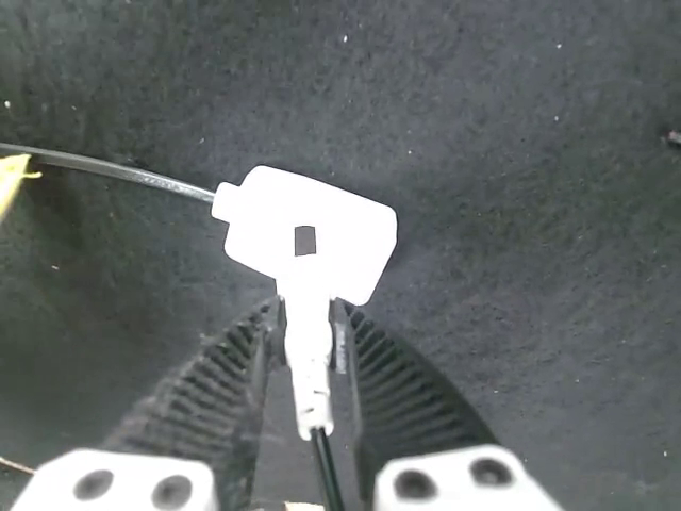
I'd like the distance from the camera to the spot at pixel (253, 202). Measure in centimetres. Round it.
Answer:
approximately 15 cm
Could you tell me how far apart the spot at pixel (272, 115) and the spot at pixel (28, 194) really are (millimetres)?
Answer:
approximately 88 mm
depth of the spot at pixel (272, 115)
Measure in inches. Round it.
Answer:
approximately 6 in
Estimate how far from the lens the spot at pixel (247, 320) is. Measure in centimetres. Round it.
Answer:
approximately 12 cm
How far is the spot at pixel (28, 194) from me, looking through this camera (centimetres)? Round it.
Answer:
approximately 16 cm
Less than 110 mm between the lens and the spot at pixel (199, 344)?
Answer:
no
